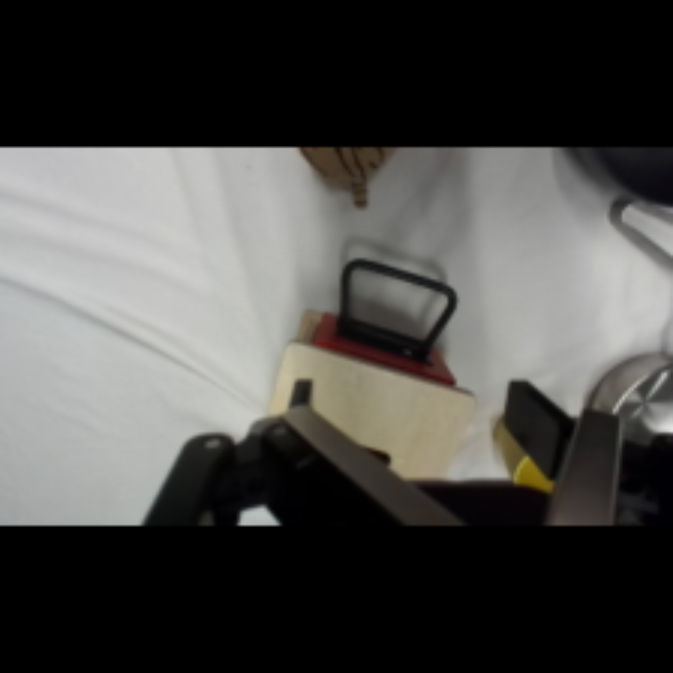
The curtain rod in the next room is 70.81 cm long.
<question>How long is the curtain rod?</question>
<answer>The curtain rod is 70.81 cm long.</answer>
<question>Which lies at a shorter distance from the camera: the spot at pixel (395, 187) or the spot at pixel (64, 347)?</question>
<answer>The spot at pixel (395, 187).</answer>
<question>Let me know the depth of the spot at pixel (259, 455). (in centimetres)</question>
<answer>10.5 cm.</answer>
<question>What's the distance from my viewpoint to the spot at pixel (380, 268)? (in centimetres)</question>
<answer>35.1 cm.</answer>
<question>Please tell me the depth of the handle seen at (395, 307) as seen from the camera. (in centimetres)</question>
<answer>36.7 cm.</answer>
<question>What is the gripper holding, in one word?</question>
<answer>Nothing</answer>
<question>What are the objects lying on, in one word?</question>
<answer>Cloth</answer>
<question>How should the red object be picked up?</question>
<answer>Grasp it by the black loop that sticks out from it.</answer>
